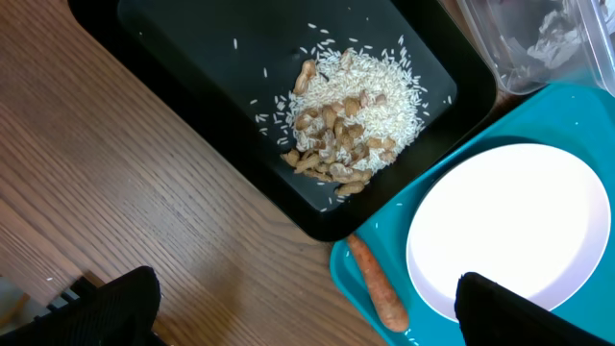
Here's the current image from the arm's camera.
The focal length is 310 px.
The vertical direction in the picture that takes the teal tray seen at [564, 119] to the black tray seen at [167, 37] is up.
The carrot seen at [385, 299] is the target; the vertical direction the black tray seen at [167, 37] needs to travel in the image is down.
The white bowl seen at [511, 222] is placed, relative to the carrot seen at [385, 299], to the right in this shot.
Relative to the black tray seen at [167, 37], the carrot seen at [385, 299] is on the right in the image.
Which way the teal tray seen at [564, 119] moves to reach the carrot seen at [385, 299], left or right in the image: left.
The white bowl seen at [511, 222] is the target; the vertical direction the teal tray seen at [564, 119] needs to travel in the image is down.
